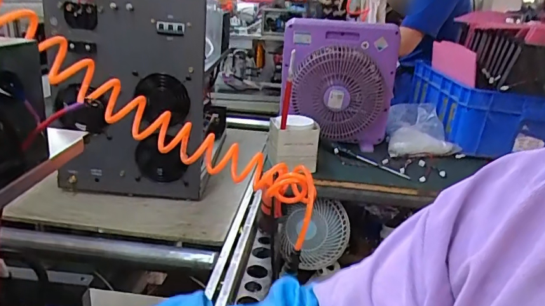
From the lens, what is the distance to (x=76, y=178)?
873 millimetres

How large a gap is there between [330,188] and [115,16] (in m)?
0.59

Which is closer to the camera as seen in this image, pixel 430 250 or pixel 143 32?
pixel 430 250

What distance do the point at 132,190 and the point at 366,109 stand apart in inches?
26.17

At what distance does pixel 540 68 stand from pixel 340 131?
0.54m

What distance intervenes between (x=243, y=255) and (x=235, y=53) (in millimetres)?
957

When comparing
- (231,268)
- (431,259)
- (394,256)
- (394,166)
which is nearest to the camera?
(431,259)

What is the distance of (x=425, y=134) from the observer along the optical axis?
4.021 feet

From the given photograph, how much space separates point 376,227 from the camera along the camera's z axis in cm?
136.9

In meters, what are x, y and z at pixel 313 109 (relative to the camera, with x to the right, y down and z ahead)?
(0.110, -0.117, 1.137)

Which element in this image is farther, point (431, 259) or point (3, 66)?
point (3, 66)

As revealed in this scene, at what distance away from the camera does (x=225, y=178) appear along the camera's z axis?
0.97 m

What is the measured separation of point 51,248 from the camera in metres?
0.76

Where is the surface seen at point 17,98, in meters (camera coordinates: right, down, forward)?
(-0.217, -0.047, 0.360)

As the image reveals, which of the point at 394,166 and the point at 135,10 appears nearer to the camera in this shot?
the point at 135,10

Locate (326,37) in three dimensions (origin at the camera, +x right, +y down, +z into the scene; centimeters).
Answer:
(14.0, -30.0, 110.2)

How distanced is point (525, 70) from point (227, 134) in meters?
0.83

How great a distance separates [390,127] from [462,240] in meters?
1.03

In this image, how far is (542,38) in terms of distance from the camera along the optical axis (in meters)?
1.06

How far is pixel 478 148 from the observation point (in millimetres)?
1184

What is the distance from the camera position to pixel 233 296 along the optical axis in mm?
658

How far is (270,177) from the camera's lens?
643 mm

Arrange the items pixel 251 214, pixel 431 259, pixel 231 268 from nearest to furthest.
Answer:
pixel 431 259 → pixel 231 268 → pixel 251 214
